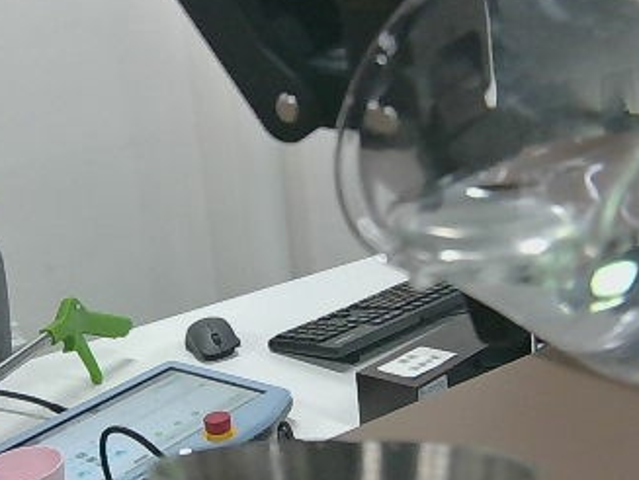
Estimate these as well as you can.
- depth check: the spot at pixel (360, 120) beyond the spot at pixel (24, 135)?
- No
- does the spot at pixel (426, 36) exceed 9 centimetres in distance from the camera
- Yes
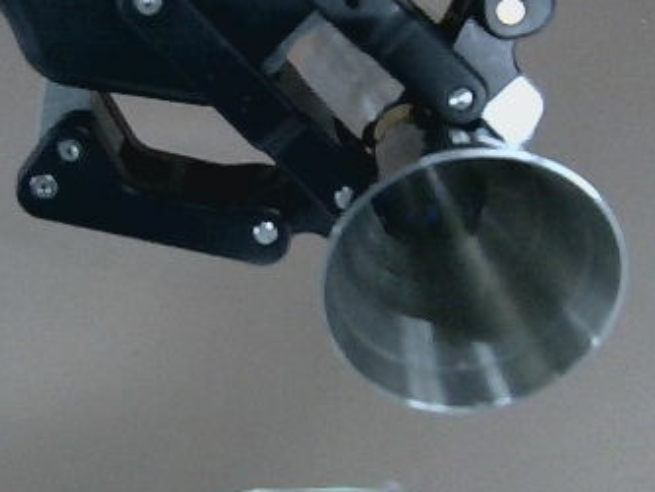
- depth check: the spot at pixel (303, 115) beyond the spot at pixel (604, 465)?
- No
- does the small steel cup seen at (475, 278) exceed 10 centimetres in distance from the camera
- Yes
